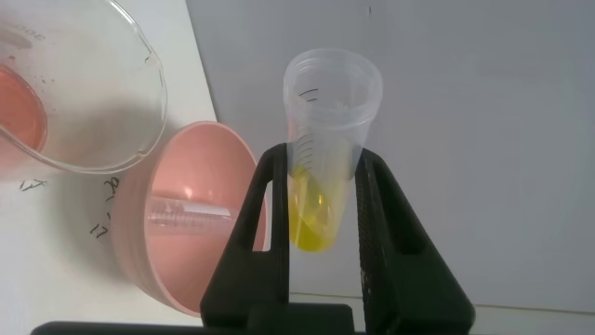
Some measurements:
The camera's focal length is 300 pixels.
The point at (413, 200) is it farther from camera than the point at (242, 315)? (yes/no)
yes
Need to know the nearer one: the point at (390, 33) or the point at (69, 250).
the point at (69, 250)
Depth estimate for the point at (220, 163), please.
29.0 centimetres
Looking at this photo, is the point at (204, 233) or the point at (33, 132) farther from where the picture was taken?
the point at (204, 233)
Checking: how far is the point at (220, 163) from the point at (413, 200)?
20.5 centimetres
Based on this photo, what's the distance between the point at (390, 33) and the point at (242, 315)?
28.4 centimetres
